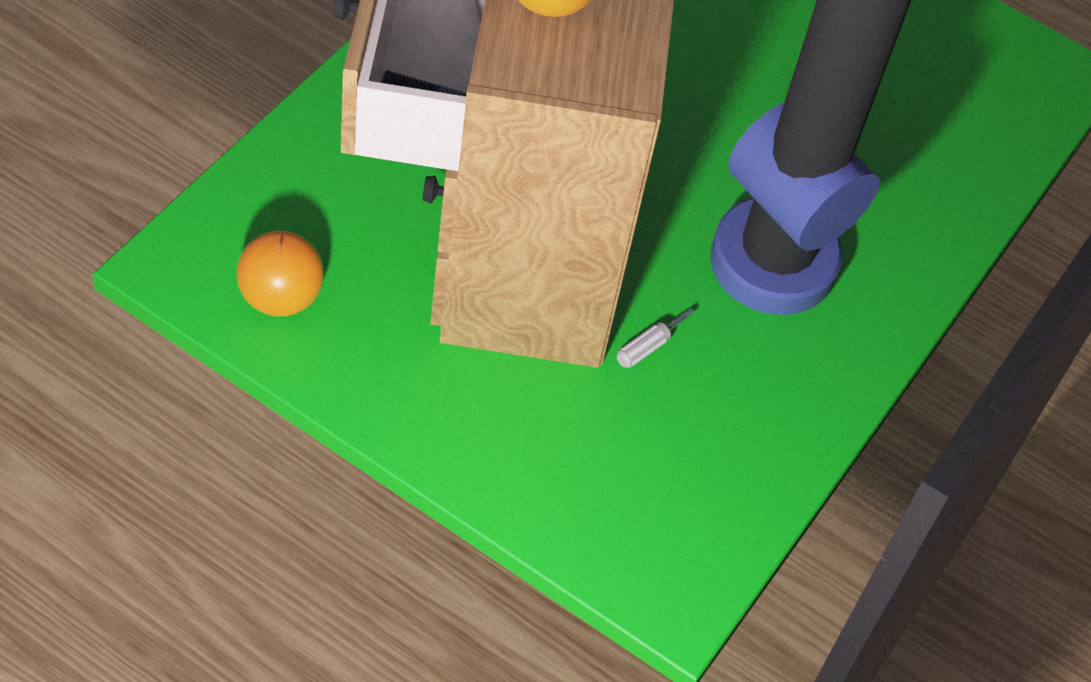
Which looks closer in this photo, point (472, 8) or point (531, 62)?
point (531, 62)

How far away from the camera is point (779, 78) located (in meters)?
2.099

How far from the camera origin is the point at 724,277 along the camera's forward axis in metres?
1.911

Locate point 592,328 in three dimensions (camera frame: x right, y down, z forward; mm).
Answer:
(45, -12, 1806)

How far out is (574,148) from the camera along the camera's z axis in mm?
1596

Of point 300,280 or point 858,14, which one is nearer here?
point 858,14

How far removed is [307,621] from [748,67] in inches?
41.93

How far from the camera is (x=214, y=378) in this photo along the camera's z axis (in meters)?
2.891

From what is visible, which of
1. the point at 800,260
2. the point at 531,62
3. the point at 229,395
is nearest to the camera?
the point at 531,62

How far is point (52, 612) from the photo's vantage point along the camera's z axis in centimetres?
265.1

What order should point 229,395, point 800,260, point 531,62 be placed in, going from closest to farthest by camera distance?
1. point 531,62
2. point 800,260
3. point 229,395

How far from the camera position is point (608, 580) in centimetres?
173.0

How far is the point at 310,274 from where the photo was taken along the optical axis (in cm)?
180.9

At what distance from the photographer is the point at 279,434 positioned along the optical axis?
2849 mm

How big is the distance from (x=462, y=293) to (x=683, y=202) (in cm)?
31.5

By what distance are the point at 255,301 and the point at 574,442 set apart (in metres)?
0.331

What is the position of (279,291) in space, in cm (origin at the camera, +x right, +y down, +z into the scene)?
(-25.0, -4.6, 179.8)

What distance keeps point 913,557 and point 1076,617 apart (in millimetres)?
1592

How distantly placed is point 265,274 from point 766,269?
1.624 ft

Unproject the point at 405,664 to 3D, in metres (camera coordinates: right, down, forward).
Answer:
(-0.196, 0.451, 2.664)

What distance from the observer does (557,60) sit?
1585 mm

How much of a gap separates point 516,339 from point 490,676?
0.956 metres
